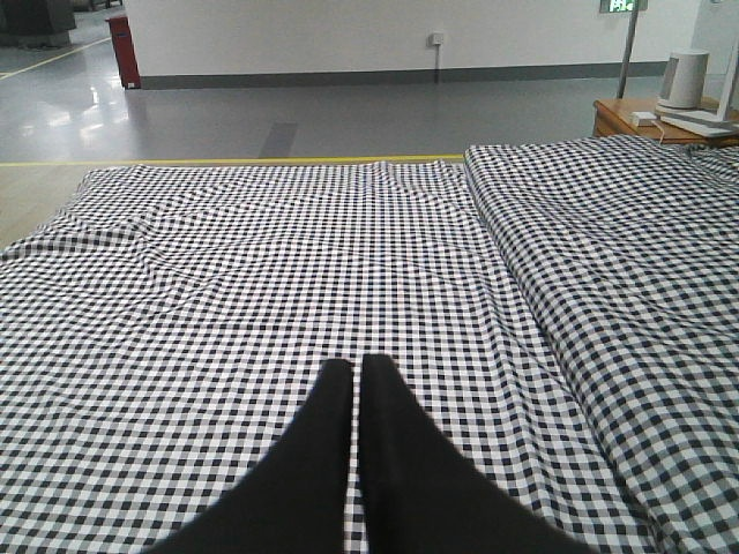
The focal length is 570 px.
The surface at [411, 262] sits 1.06 m from the camera.
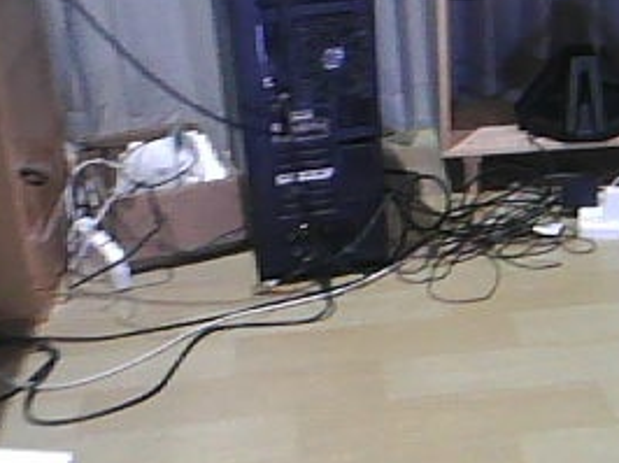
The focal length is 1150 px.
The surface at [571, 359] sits 1.80 m from the camera.
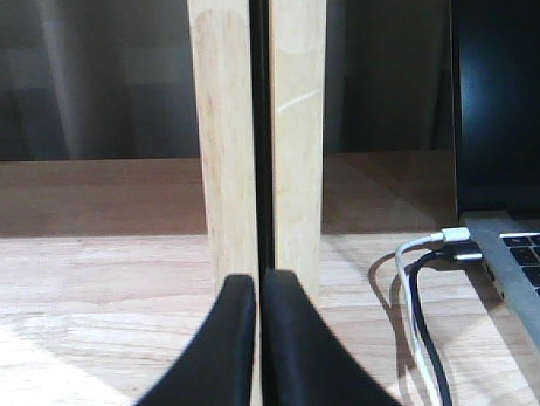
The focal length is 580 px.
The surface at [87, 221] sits 0.45 m from the camera.
